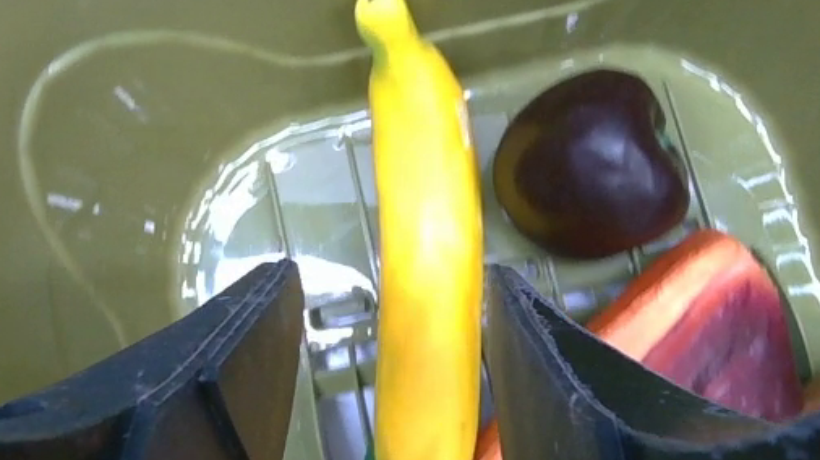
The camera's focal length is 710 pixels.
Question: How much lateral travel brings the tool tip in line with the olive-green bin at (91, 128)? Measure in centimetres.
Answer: left by 9 centimetres

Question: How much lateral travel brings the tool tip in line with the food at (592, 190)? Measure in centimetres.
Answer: right by 6 centimetres

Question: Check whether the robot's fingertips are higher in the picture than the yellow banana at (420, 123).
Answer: no

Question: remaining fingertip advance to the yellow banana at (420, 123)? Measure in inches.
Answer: 3 inches

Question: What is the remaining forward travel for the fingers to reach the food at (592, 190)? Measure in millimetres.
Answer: 57 millimetres

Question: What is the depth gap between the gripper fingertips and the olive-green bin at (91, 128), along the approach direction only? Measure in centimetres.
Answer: 5 centimetres

